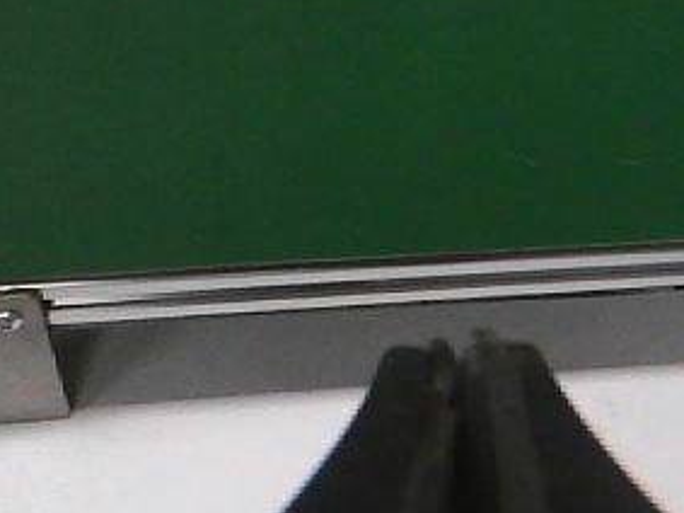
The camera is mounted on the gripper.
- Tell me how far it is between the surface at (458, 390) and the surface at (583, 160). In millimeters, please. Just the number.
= 235
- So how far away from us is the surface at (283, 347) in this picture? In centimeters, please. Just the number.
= 38
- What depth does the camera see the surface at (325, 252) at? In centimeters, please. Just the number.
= 32
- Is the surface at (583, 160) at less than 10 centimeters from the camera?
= no
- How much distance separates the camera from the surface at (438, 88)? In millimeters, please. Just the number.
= 350
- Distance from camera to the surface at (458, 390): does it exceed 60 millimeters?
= yes
